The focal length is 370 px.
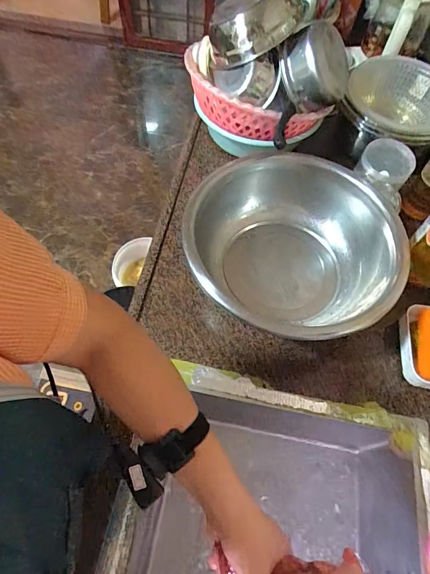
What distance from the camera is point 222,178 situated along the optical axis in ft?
2.334

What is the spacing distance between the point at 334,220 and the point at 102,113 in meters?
1.781

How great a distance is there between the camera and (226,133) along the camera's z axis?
80.7 centimetres

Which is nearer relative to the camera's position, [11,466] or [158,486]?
[11,466]

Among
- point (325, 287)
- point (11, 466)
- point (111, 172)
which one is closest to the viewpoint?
point (11, 466)

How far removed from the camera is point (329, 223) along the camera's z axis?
29.75 inches

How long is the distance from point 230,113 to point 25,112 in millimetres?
1990

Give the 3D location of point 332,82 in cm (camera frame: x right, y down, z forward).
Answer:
(22.5, -39.0, 69.7)

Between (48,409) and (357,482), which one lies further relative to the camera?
(357,482)

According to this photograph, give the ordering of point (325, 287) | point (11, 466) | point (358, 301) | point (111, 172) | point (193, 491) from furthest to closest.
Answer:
point (111, 172) → point (325, 287) → point (358, 301) → point (193, 491) → point (11, 466)

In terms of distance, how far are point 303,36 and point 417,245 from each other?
1.489 ft

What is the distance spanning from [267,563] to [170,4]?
263.2cm

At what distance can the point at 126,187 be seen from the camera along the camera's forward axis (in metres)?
1.849

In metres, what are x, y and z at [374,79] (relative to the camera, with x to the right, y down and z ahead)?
(0.391, -0.509, 0.893)

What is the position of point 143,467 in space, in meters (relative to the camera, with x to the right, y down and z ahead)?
(-0.077, 0.194, 0.394)

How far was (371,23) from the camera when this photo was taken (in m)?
1.051

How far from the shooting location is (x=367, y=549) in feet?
2.143

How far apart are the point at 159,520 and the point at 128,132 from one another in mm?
1928

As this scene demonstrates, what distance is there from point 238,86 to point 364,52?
0.608 meters

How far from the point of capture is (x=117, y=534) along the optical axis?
0.519 meters

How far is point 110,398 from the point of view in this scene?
380 mm

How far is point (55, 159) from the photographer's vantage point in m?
1.947

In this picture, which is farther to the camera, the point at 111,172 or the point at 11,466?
the point at 111,172
